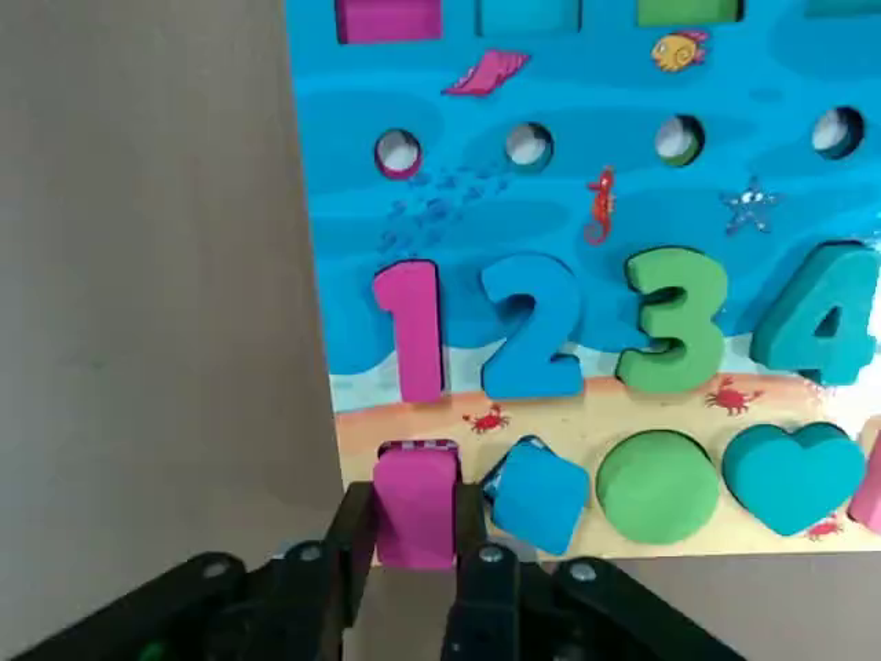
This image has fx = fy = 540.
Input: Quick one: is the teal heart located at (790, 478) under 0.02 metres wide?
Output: no
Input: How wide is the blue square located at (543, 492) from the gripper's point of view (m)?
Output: 0.026 metres
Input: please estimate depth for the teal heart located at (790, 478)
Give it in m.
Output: 0.157 metres
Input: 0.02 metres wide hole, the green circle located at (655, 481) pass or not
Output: no
